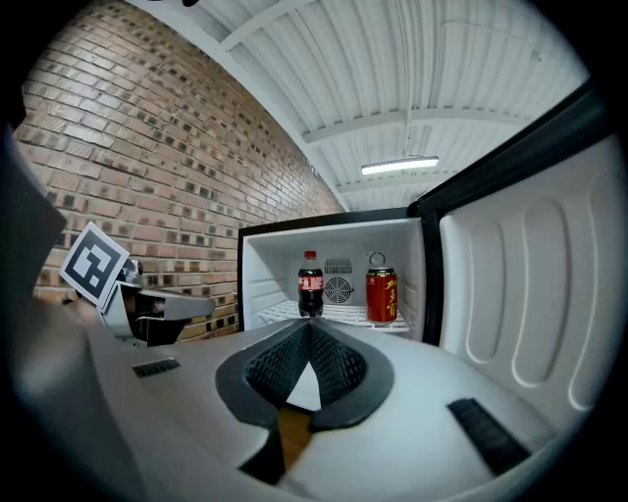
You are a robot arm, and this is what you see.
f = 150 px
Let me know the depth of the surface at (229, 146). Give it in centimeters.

69.1 centimeters.

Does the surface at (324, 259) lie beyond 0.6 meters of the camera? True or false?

False.

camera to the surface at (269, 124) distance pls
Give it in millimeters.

991 millimeters.

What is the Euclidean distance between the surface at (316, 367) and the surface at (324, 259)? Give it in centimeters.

39.3 centimeters.

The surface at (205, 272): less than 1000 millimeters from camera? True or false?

True.

